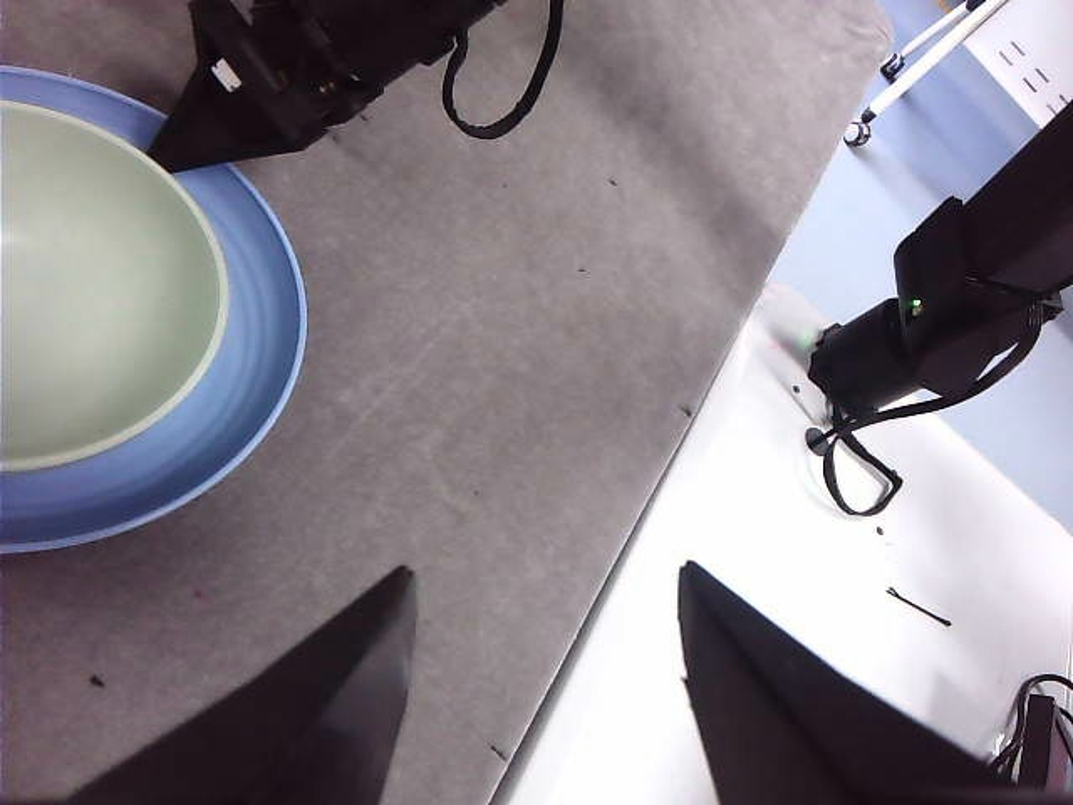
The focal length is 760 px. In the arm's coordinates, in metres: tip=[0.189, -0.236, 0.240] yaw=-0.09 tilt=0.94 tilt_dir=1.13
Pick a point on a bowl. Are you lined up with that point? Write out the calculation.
Bowl: at (93, 285)
Where the gripper would land, going straight down: (316, 727)
Error right in the image ≈ -0.119 m
Error up in the image ≈ 0.168 m
Image right, in the arm's axes = (cos(yaw), sin(yaw)) = (cos(-0.09), sin(-0.09)) = (0.996, -0.090)
Image up, in the arm's axes = (-sin(yaw), cos(yaw)) = (0.090, 0.996)
Move = error right × image right + error up × image up = -0.119 × (0.996, -0.090) + 0.168 × (0.090, 0.996) = (-0.103, 0.178) m
New position = tip + move = (0.189, -0.236) + (-0.103, 0.178) = (0.086, -0.058) m
Length of the move = √((-0.103)² + 0.178²) = 0.206 m
Lined up (within 0.02 m)? 0.206 ≥ 0.02, so no
